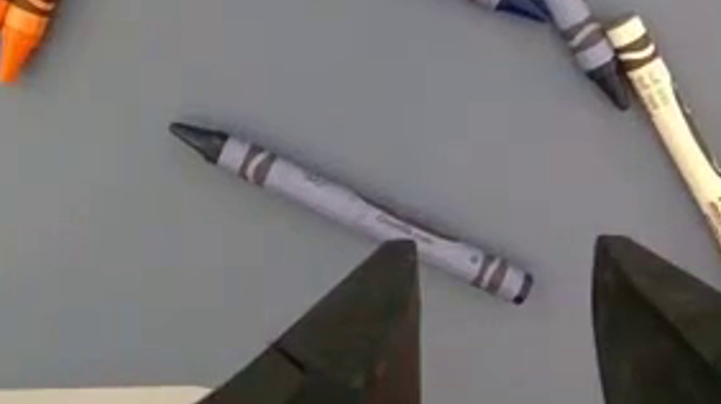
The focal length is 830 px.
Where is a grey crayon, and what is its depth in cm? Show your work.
Location: (351, 213)
Edge pixels: (172, 126), (527, 290)
Apparent size = √((527 − 172)² + (290 − 126)²) = 391 px
Physical size ≈ 9.2 cm
Distance from the camera = focal length × physical size ÷ apparent size = 830 × 9.2 ÷ 391 = 19.5 cm
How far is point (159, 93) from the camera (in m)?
0.193
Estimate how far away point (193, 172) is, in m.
0.197
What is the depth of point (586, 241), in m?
0.203
